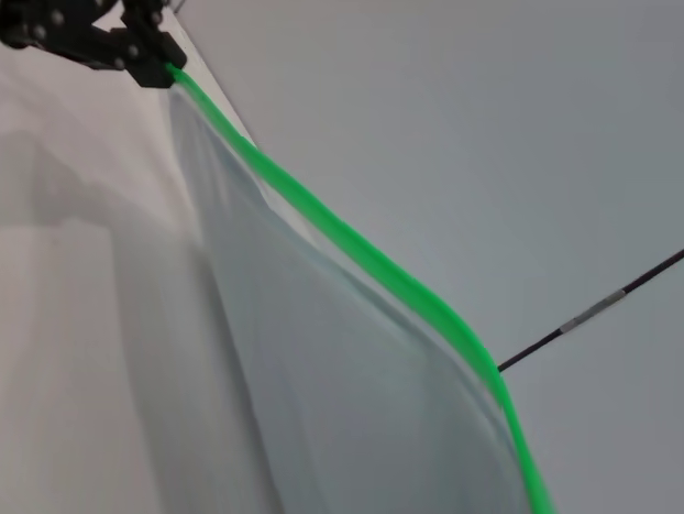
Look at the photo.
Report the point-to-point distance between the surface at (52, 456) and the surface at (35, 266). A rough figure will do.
About 9 centimeters.
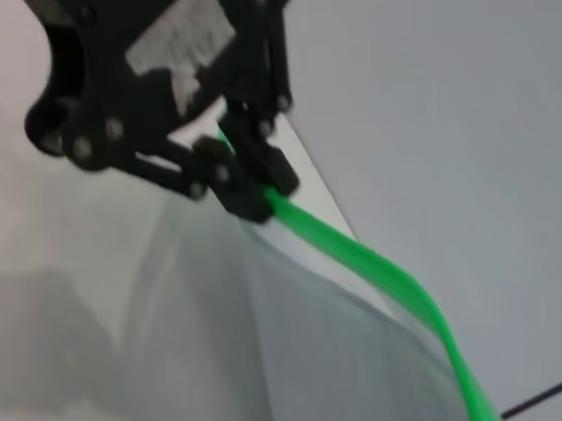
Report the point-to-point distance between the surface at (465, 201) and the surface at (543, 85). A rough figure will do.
About 8 centimeters.
